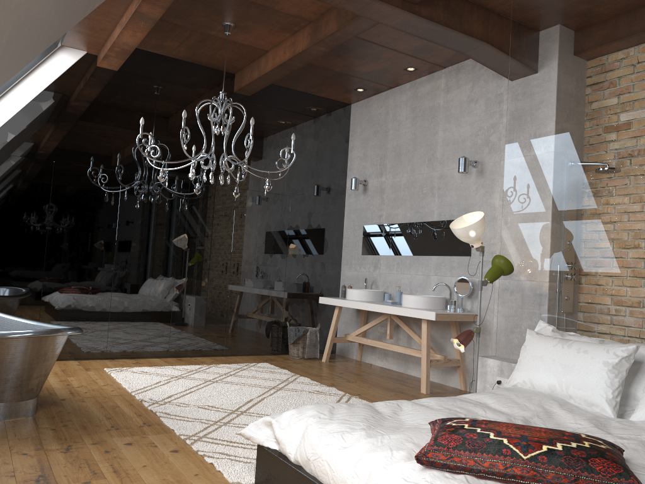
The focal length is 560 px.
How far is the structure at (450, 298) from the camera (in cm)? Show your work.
Edges: (432, 288), (450, 310)
Physical size ≈ 29.2 cm
Size in pixels = √((450 − 432)² + (310 − 288)²) = 28 px
Depth = focal length × physical size / size in pixels = 560 × 29.2 / 28 = 584.0 cm
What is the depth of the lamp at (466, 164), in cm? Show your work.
Edges: (458, 164), (477, 164)
Physical size ≈ 19.5 cm
Size in pixels = 477 − 458 = 19 px
Depth = focal length × physical size / size in pixels = 560 × 19.5 / 19 = 574.7 cm
